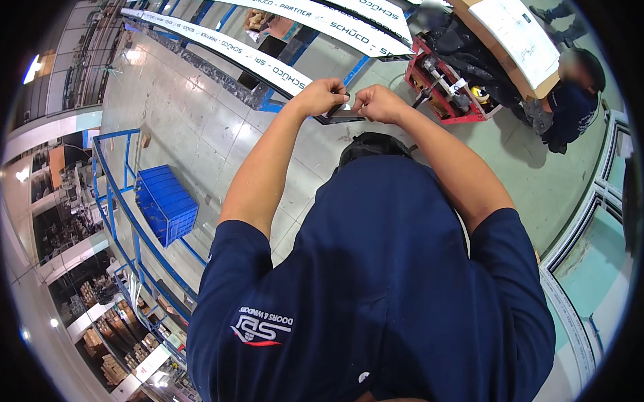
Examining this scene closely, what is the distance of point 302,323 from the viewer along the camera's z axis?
0.154 meters

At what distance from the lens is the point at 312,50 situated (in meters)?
1.146

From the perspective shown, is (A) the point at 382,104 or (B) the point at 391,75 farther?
(B) the point at 391,75

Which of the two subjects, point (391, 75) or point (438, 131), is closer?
point (438, 131)

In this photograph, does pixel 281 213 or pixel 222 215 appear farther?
pixel 281 213

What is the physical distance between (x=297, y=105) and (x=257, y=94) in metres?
0.296

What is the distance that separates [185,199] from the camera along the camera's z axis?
6.062 feet

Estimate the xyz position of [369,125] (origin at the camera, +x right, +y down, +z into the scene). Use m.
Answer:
(0.305, -0.481, 1.251)

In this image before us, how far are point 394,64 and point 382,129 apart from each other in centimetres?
48.5

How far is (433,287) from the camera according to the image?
5.92 inches

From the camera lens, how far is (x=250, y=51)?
1.576 feet

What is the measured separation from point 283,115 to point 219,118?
1.591 metres

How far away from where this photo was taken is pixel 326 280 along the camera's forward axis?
0.610 ft

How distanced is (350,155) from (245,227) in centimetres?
31.1

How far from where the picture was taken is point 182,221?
1802mm

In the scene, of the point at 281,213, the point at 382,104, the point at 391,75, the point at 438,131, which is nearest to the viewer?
the point at 438,131

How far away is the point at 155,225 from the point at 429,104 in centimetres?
281.7

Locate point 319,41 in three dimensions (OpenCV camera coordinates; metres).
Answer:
(-0.012, -1.111, 1.142)

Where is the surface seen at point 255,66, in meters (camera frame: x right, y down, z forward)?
(-0.193, -0.391, 0.494)

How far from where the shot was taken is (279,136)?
13.93 inches

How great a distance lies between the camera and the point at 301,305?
0.549 feet

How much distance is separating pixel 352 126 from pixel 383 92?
96.4 centimetres

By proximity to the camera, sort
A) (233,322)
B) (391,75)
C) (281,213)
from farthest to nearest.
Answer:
(281,213)
(391,75)
(233,322)
